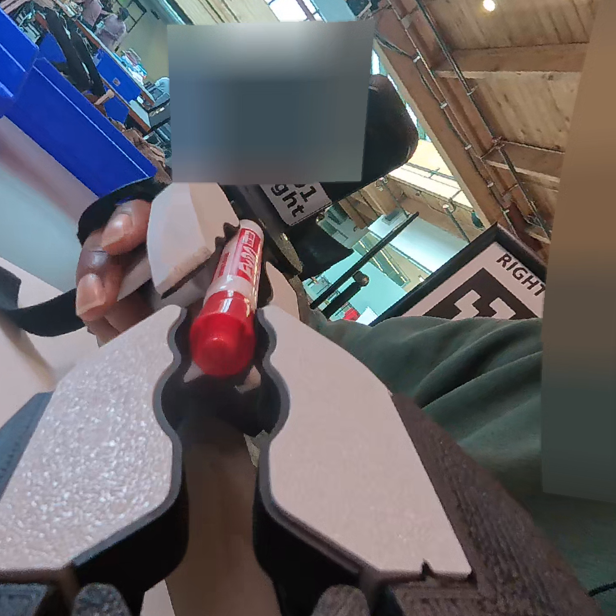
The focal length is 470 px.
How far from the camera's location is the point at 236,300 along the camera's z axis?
0.132 meters

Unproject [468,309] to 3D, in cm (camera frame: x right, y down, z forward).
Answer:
(25.9, 1.1, 88.4)

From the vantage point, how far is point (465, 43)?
5.144 m

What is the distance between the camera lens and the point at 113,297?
17.1 cm

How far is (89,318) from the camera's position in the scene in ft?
0.546

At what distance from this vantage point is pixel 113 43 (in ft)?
15.497

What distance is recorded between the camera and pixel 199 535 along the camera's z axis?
0.260 m

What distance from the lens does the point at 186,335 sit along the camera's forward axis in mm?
120

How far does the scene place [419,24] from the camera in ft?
16.899

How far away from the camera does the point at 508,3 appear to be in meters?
4.382
